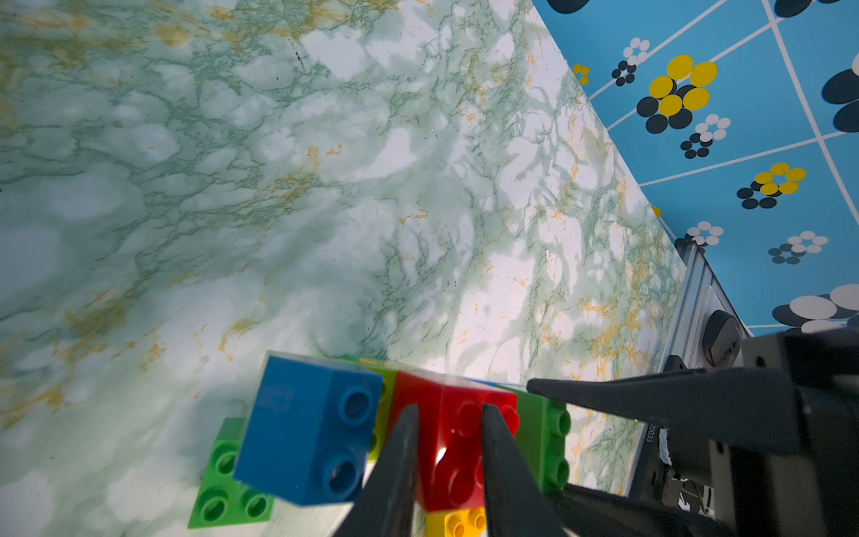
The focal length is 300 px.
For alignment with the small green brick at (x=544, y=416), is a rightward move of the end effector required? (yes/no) Yes
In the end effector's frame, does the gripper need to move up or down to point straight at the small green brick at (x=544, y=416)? Down
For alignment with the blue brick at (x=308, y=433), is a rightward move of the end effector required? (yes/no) No
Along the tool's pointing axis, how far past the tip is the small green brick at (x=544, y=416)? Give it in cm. Approx. 1.7 centimetres
